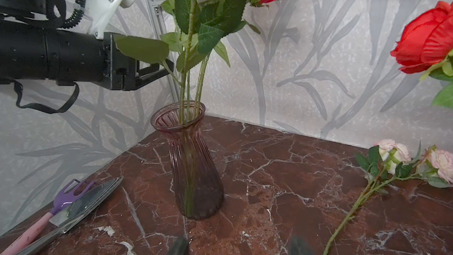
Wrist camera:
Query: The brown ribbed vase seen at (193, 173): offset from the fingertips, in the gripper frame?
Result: Left by 0.076 metres, down by 0.188 metres, forward by 0.273 metres.
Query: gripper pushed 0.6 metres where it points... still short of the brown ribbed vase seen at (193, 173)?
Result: No.
